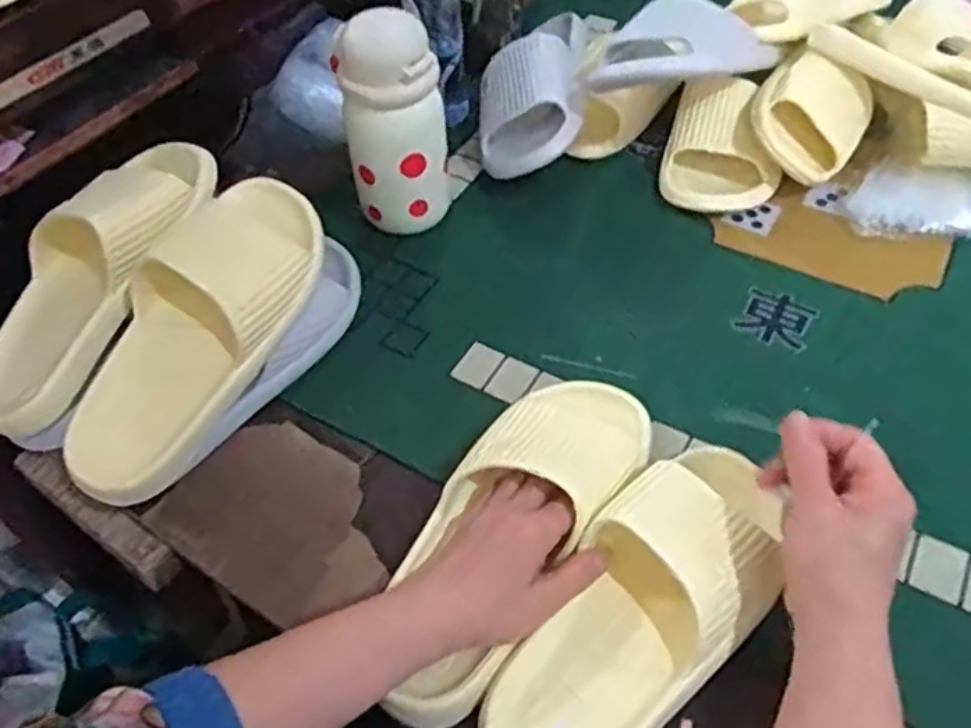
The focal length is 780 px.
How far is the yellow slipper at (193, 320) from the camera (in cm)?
53.6
